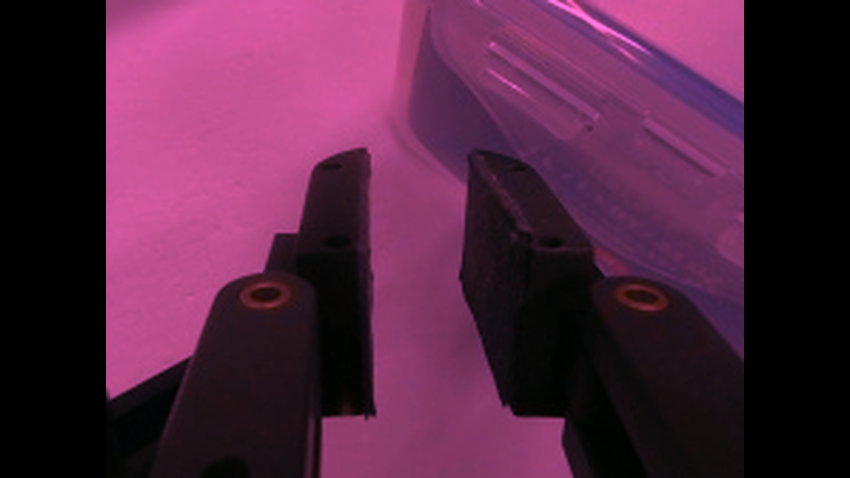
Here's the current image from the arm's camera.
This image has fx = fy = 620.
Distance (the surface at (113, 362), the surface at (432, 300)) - 6.9 cm
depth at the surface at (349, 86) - 15.9 cm
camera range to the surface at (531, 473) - 12.9 cm
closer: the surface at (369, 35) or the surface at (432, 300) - The surface at (432, 300)
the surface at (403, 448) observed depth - 12.7 cm
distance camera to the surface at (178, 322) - 13.0 cm
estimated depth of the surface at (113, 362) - 12.5 cm
